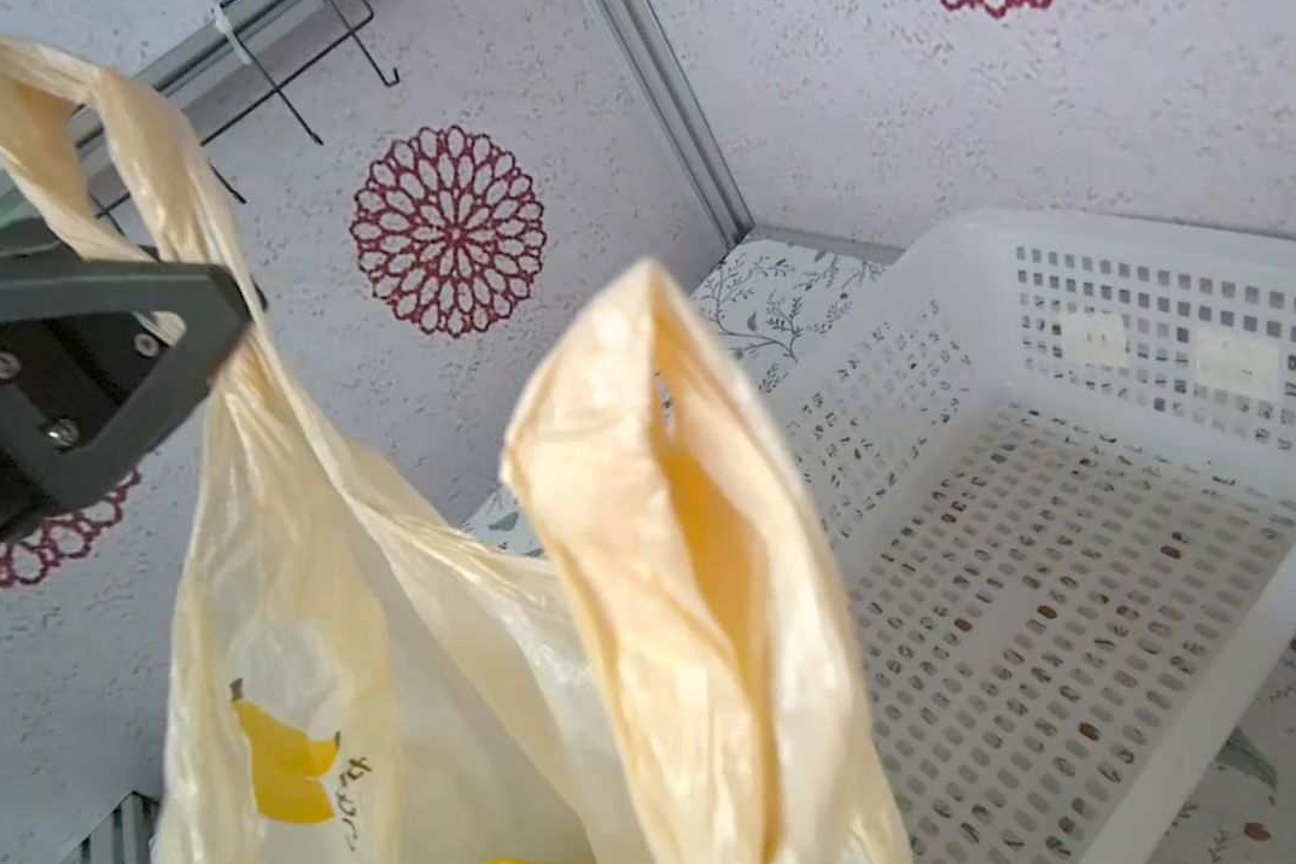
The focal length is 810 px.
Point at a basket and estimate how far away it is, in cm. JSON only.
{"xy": [1104, 418], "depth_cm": 47.5}
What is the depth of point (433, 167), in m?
0.694
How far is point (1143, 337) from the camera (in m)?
0.433
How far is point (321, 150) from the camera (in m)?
0.640
